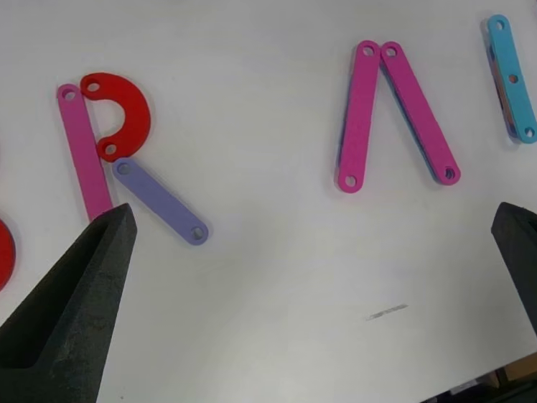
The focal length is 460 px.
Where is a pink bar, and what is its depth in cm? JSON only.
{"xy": [411, 95], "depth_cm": 38.5}
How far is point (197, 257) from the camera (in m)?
0.346
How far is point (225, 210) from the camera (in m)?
0.355
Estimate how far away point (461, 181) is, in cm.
39.2
